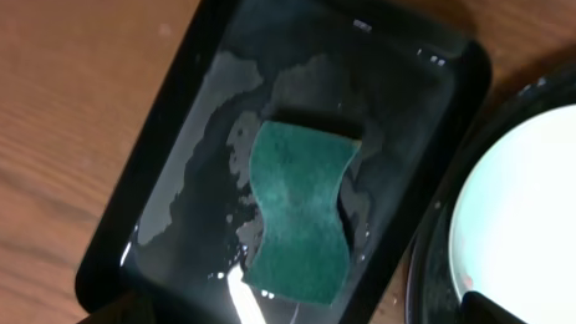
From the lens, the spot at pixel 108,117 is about 30.8 centimeters away.
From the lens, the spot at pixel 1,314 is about 32.0 centimeters away.
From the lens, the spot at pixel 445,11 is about 28.4 centimeters away.
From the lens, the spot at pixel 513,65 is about 28.0 centimeters away.
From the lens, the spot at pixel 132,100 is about 30.6 centimeters away.
